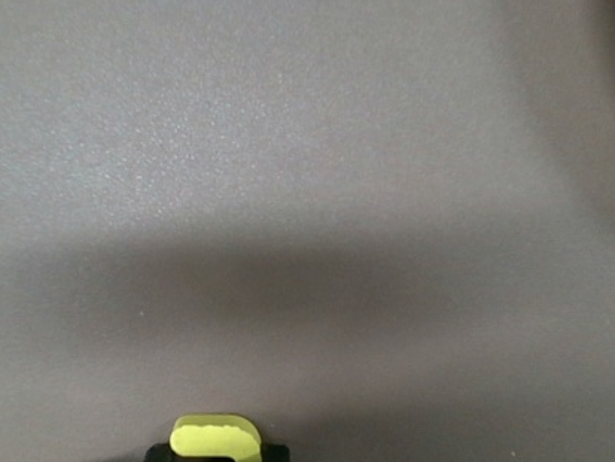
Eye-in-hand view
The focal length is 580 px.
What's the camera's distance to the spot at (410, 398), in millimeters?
160

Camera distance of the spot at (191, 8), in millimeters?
148

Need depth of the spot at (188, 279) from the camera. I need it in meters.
0.150

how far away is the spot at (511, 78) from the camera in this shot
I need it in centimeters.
16.0

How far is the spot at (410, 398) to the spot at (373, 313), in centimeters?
2.6

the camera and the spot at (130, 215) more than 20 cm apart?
No

